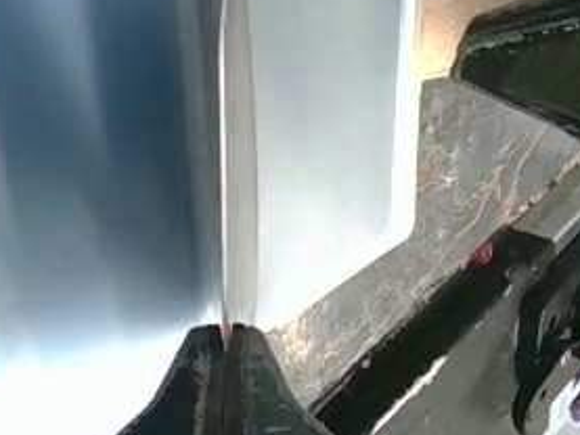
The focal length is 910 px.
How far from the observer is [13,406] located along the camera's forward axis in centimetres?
16.0

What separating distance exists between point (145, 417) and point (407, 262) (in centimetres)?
17.6

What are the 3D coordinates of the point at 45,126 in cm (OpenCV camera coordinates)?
(-4.0, -1.5, 14.7)

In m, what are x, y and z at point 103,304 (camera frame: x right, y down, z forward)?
(-0.036, 0.017, 0.170)

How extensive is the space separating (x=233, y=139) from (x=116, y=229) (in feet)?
0.100

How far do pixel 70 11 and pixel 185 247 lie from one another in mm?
57

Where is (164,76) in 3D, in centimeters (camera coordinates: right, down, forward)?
(-2.3, -2.5, 16.4)

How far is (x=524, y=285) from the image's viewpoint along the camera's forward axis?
350mm

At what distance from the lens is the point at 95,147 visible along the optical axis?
0.513 feet

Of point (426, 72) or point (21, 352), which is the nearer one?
point (21, 352)

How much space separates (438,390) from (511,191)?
73mm

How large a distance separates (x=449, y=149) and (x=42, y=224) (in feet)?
0.485

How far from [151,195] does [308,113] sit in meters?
0.044

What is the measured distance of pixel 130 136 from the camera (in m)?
0.162

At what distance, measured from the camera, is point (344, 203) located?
0.221 metres

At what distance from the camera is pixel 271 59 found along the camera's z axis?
18.3 centimetres

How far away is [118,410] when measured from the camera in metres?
0.183

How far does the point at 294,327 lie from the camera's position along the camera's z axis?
234mm

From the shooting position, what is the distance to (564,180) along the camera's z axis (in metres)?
0.355
